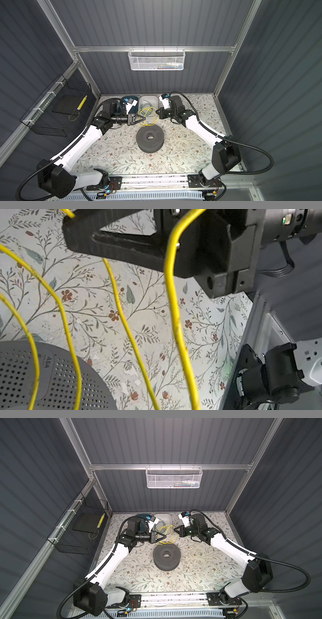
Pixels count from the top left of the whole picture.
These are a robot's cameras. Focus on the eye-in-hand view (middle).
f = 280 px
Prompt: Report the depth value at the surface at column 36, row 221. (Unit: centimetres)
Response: Around 42.2 centimetres

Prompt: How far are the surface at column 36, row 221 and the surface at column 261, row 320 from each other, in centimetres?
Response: Around 58.2 centimetres

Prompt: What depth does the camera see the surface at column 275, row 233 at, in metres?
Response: Around 0.180 metres

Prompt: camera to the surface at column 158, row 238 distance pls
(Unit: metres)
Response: Around 0.191 metres

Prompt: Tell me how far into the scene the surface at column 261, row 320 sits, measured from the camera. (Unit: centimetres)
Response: Around 74.4 centimetres

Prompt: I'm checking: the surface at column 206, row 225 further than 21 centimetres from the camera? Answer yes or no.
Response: No

